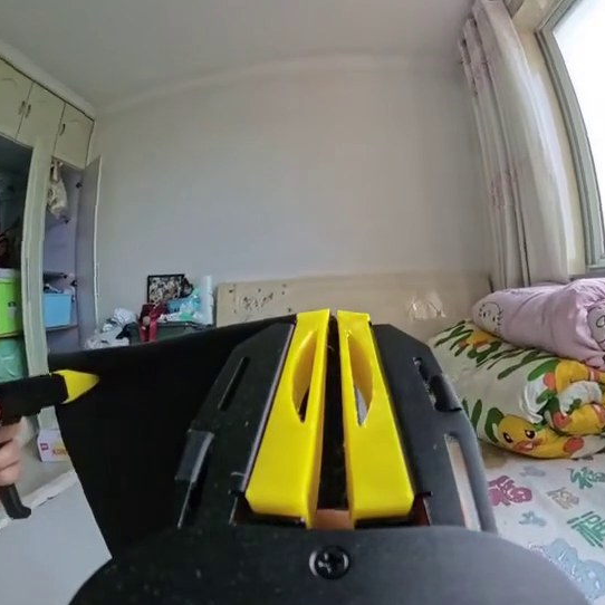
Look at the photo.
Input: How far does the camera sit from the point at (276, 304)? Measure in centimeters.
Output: 245.9
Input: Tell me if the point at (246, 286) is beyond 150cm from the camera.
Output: Yes
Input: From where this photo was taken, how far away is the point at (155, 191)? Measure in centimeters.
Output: 263.4
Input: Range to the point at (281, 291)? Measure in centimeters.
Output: 246.6
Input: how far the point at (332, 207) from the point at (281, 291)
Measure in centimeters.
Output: 78.3
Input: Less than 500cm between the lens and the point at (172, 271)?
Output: Yes
